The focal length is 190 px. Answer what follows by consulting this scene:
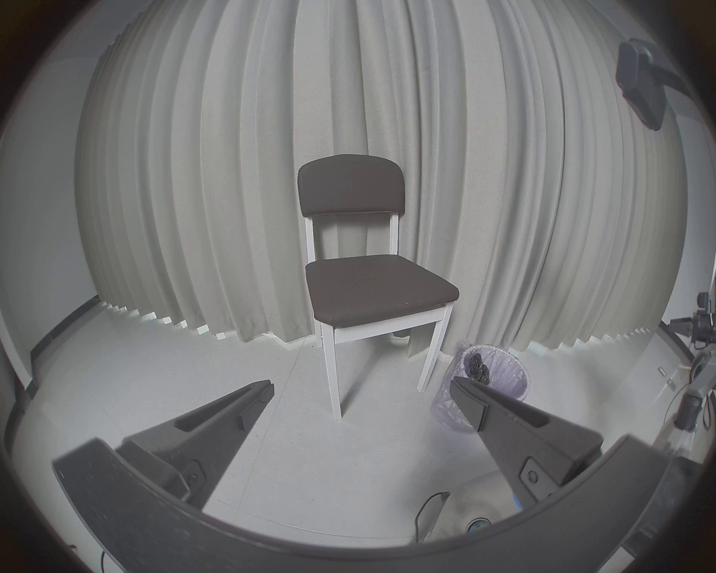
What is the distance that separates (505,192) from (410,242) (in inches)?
15.17

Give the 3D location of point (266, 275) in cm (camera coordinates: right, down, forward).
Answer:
(-37.1, -4.9, 75.6)

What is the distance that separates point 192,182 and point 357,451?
44.70 inches

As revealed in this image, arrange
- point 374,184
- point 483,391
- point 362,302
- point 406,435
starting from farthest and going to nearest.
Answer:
point 374,184, point 406,435, point 362,302, point 483,391

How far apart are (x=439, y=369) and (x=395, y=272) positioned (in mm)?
519

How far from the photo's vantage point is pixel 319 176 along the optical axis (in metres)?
0.575

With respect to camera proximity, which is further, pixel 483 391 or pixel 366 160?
pixel 366 160

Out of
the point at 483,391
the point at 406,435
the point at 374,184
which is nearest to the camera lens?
the point at 483,391

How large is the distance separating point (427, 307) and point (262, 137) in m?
0.754

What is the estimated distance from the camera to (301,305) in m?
0.856

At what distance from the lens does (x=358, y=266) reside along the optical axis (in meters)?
0.603

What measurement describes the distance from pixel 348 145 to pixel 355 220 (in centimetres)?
28.9

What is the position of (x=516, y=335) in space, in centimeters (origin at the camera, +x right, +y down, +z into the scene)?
(82.3, 24.9, 79.7)

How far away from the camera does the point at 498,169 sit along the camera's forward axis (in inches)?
18.65

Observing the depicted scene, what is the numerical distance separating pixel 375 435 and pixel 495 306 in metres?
0.670

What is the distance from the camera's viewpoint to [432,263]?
2.167ft

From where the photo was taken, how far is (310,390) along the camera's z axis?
0.674 meters

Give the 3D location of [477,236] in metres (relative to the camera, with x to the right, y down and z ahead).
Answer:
(0.431, -0.180, 0.607)

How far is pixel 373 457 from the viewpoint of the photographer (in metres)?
0.455

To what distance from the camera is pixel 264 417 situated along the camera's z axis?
0.552 metres

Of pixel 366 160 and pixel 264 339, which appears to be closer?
pixel 366 160

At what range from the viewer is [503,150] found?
0.436 m
